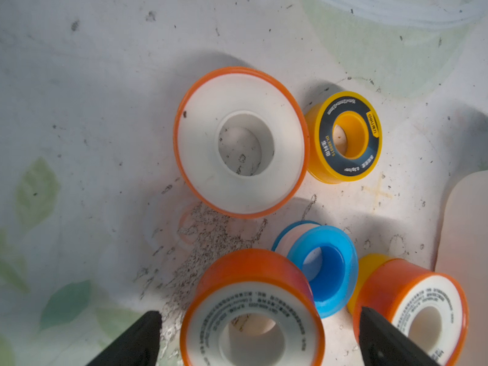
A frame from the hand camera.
Prompt: tool tip to the black-faced yellow spool at pixel <345, 111>, in tool frame
Answer in centimetres. A rough figure will do.
Response: Right 6 cm, up 7 cm, forward 8 cm

Prompt: gripper to the blue spool at pixel <333, 282>: go left or go right?
Response: Right

Prompt: What forward advance puts the fingertips level with the blue spool at pixel <333, 282>? Answer in centimetres. A rough figure will do.
Response: 4 cm

